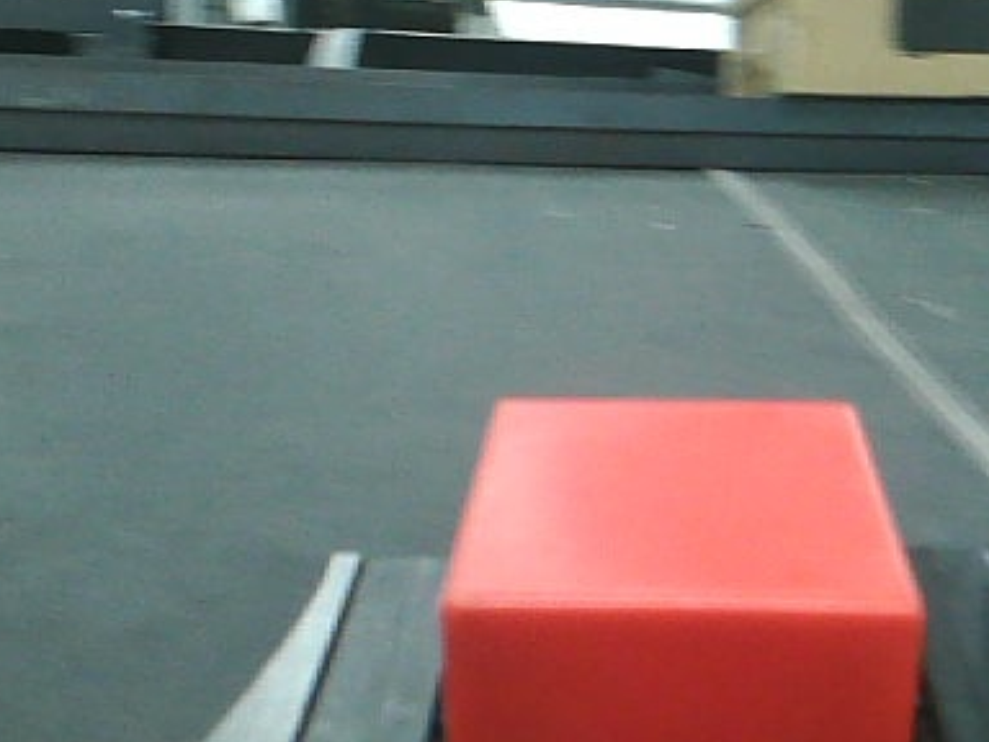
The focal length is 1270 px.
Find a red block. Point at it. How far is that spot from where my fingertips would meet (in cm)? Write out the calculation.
Where the fingertips would meet: pixel (660, 605), depth ≈ 12.0 cm
Red block: pixel (686, 609), depth ≈ 8.6 cm
Forward = object depth - fingertip depth = 8.6 - 12.0 = -3.4 cm
Right of the fingertips ≈ 0.2 cm
Down from the fingertips ≈ -0.8 cm
Distance = sqrt(forward^2 + right^2 + down^2) = sqrt((-3.4)^2 + 0.2^2 + (-0.8)^2) = 3.5 cm
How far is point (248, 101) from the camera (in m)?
1.227
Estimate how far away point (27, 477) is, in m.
0.667
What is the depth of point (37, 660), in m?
0.528
